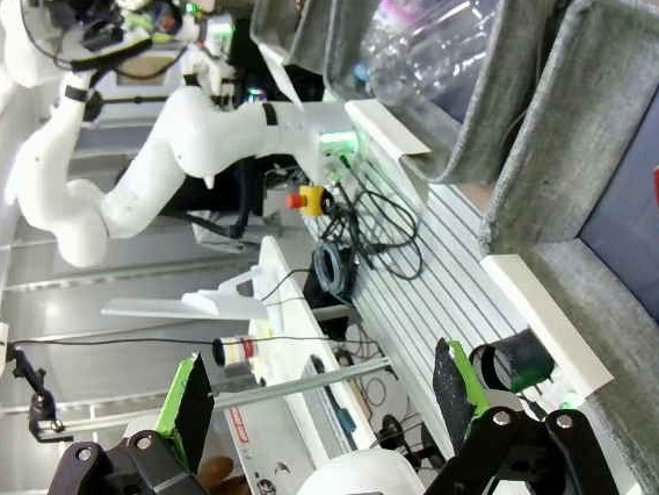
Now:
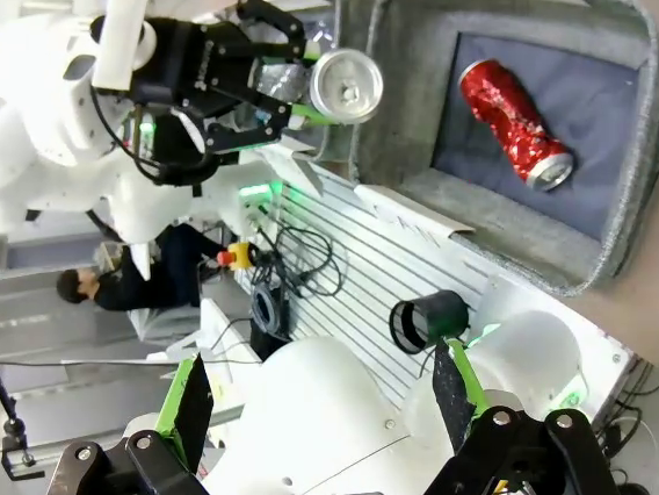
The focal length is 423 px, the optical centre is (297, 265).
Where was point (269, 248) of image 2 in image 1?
[346, 204]
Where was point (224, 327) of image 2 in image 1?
[283, 274]
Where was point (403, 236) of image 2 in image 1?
hidden
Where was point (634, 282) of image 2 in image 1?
out of view
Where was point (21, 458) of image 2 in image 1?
[50, 424]
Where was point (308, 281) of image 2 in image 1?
[382, 254]
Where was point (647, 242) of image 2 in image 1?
out of view
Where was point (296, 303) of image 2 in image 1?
[365, 271]
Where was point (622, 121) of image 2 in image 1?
out of view
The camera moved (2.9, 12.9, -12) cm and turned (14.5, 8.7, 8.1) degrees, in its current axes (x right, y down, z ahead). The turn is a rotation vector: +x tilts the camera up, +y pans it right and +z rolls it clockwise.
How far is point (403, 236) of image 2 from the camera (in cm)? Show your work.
Match in image 1: hidden, so can't triangulate
Depth by eye ≈ 64.1 cm
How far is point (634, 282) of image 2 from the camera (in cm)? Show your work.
Match in image 1: out of view, so can't triangulate
Depth by eye ≈ 29.2 cm
